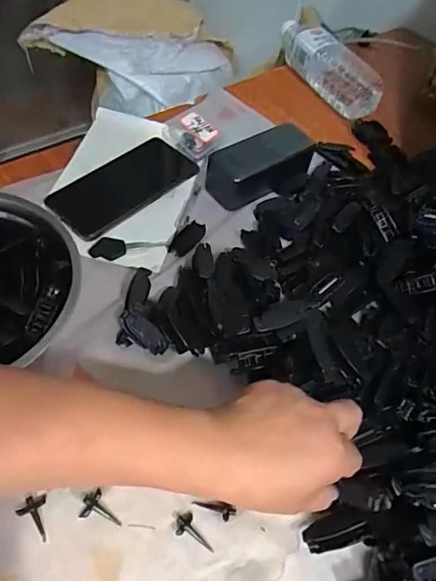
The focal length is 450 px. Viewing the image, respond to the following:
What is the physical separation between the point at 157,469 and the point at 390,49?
0.75m

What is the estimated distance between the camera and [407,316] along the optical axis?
42.4 cm

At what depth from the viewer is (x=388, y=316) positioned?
0.42 meters

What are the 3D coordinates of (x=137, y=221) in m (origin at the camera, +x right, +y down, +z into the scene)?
(-0.085, -0.073, 0.481)

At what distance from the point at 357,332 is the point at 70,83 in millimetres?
1181

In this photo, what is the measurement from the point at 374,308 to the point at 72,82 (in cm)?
114.6

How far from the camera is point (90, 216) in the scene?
472 mm

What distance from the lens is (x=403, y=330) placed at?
41.7 cm

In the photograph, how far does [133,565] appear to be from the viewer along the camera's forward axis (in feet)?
1.04

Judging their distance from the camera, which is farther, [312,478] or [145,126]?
[145,126]

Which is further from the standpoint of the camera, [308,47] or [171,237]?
[308,47]

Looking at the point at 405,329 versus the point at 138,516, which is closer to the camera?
the point at 138,516

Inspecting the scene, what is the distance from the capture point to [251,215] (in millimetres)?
511

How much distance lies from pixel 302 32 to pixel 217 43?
48.9cm

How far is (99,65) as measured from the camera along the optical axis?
109.4 cm

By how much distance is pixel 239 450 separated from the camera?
0.864ft

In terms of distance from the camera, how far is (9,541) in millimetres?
313

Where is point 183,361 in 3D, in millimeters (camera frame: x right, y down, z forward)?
(-31, 64, 408)

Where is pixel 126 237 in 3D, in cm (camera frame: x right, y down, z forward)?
(-9.5, -5.5, 46.9)

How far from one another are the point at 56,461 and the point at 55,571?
0.389 feet

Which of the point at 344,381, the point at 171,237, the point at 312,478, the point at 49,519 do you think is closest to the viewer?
the point at 312,478

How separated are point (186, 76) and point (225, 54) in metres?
0.11

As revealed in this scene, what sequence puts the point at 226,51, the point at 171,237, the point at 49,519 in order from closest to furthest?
the point at 49,519 < the point at 171,237 < the point at 226,51
